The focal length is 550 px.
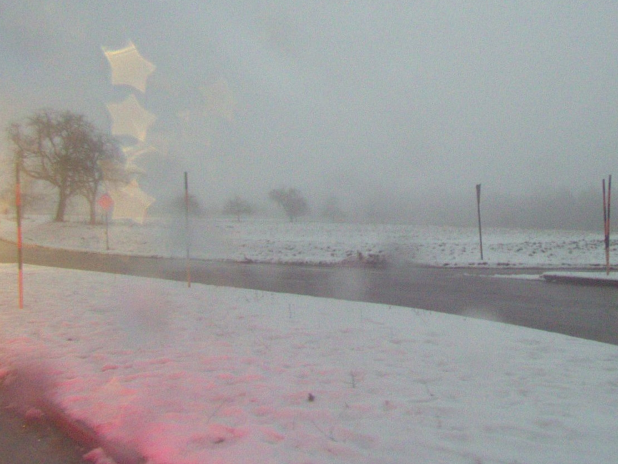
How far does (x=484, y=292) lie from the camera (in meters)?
10.8

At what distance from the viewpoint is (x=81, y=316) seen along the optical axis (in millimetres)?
8260

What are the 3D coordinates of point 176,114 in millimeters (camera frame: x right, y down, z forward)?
(-541, -481, 2405)

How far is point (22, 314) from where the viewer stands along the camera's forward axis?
8.90 m

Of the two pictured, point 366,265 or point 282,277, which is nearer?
point 282,277

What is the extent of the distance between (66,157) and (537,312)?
162 ft

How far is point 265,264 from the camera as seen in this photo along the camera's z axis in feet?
71.2

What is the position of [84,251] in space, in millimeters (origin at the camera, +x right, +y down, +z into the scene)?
(-11243, 932, 30101)

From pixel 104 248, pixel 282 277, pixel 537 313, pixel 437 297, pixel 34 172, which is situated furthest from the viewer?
pixel 34 172

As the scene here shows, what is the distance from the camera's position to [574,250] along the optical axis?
72.9ft

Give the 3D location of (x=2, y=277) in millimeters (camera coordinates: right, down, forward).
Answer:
(-7402, 1059, 14767)

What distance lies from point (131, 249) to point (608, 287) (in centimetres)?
2568

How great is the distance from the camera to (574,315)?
26.2ft

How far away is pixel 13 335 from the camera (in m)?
7.31

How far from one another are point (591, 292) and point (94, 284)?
1021 cm

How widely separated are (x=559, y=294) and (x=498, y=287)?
153 cm

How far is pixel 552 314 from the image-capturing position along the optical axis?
26.8 ft

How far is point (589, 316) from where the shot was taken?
7837 millimetres

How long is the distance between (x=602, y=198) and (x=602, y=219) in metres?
0.54

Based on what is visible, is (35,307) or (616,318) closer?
(616,318)

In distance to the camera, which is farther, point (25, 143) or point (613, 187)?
point (25, 143)

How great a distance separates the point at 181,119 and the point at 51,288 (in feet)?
34.0

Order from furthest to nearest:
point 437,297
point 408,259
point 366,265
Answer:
point 408,259 → point 366,265 → point 437,297
